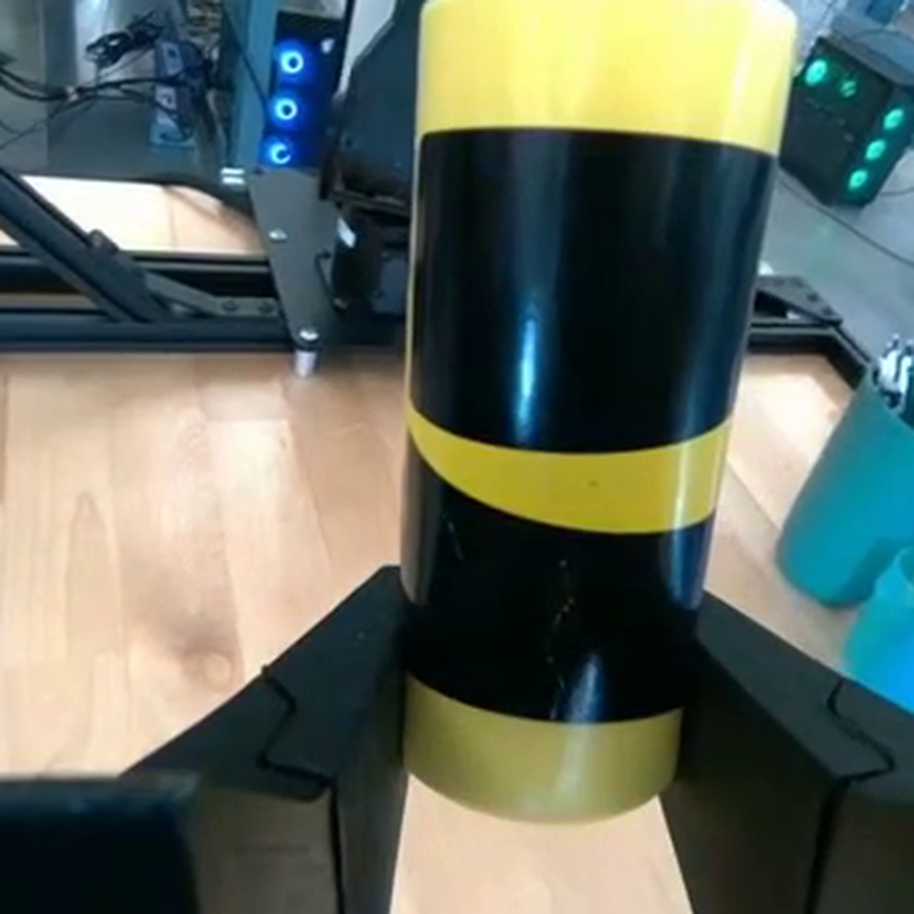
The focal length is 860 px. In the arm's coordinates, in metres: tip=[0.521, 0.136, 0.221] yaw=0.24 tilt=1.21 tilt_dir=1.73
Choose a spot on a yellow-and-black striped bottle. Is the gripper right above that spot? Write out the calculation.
Yellow-and-black striped bottle: at (599, 114)
Where the gripper would land: (534, 607)
Gap right in the picture ~ -0.011 m (as if seen from straight overhead; perspective puts the point's pixel right of the landing spot)
Gap up in the picture ~ 0.000 m
Picture right, in the arm's axes = (cos(yaw), sin(yaw)) = (cos(0.24), sin(0.24)) = (0.971, 0.238)
Picture up, in the arm's axes = (-sin(yaw), cos(yaw)) = (-0.238, 0.971)
Move = gap right * picture right + gap up * picture up = -0.011 * (0.971, 0.238) + 0.000 * (-0.238, 0.971) = (-0.011, -0.003) m
Goal = tip + move = (0.521, 0.136) + (-0.011, -0.003) = (0.510, 0.133) m
Distance to move = sqrt((-0.011)**2 + (-0.003)**2) = 0.011 m
Lined up (within 0.02 m)? 0.011 < 0.02, so yes
